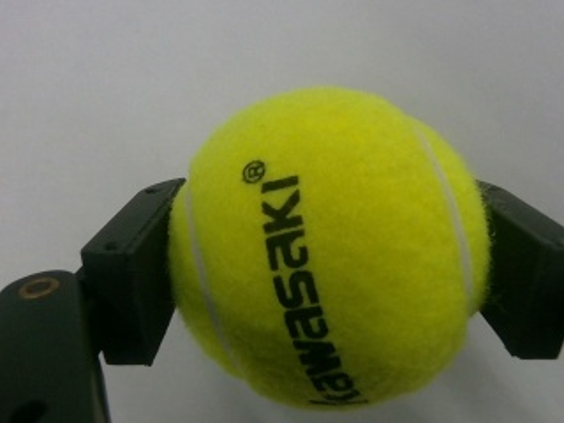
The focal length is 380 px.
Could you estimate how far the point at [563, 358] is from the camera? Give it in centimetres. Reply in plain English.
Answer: Close to 12 cm.
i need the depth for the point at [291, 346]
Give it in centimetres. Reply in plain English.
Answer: Around 7 cm.
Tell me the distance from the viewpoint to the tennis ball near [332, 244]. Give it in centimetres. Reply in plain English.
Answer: The depth is 6 cm.
